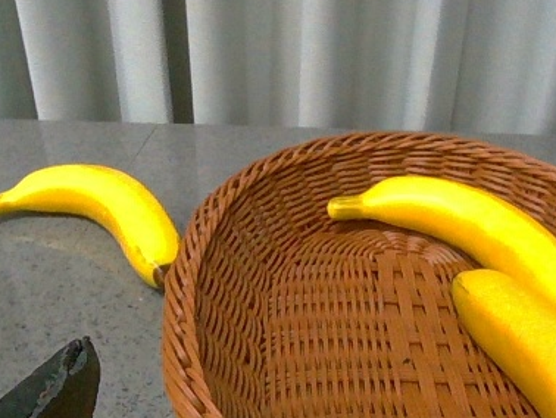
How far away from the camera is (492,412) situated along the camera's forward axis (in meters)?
0.280

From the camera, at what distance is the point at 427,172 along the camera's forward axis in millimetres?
425

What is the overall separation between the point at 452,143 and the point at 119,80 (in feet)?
1.276

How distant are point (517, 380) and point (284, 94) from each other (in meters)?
0.439

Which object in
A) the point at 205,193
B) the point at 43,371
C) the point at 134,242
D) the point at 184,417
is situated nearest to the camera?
the point at 43,371

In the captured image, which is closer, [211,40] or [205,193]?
[205,193]

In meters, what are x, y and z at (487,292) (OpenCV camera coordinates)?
(0.112, 0.044, 0.312)

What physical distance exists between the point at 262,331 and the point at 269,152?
27.7 centimetres

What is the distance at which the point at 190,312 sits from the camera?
25.6cm

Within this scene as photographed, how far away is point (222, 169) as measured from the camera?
53.5 centimetres

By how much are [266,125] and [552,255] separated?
36.7 centimetres

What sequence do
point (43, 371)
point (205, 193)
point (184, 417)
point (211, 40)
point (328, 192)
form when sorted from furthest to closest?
point (211, 40) → point (205, 193) → point (328, 192) → point (184, 417) → point (43, 371)

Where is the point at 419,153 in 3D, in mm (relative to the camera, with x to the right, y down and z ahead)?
(102, -39, 423)

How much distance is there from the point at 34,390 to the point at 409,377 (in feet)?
0.805

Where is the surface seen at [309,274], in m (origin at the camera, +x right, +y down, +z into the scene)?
(0.020, 0.042, 0.372)

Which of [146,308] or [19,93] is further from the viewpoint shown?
[19,93]

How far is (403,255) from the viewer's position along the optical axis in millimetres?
390

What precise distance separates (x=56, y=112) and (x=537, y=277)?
0.529 meters

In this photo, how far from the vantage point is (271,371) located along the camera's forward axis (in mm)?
299

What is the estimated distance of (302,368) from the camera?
0.989 ft

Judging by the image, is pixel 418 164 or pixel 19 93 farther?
pixel 19 93

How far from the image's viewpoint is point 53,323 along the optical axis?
0.344m

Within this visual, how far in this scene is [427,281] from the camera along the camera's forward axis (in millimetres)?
368
